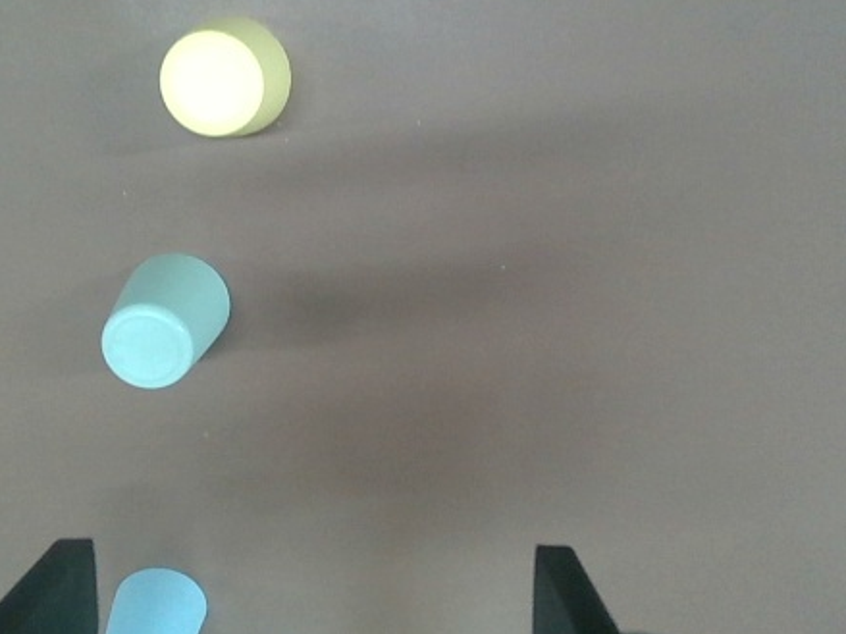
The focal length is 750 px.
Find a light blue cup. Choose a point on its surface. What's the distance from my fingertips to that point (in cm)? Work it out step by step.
Where the fingertips would meet: at (321, 561), depth ≈ 16.4 cm
Light blue cup: at (170, 311), depth ≈ 44.9 cm
Forward = object depth - fingertip depth = 44.9 - 16.4 = 28.5 cm
Right of the fingertips ≈ -11.0 cm
Down from the fingertips ≈ -4.7 cm
Straight-line distance = √(forward² + right² + down²) = √(28.5² + (-11.0)² + (-4.7)²) = 30.9 cm
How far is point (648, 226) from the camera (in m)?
0.519
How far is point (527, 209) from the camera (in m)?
0.514
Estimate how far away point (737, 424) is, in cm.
57.0
